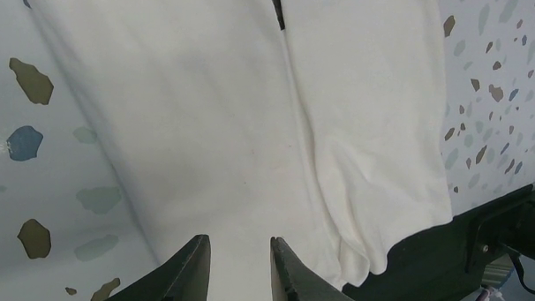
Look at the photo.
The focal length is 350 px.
**Question:** How far does the hand need to go straight ahead to be even with the white cloth at [173, 58]? Measure in centimetres. Leave out the unit.
**Answer:** 7.3

**Question:** How far to the left or right of where the gripper is pointing is the white cloth at [173, 58]? Measure in centimetres. Leave out the unit. Use signs: + is left.
**Answer:** +3.2

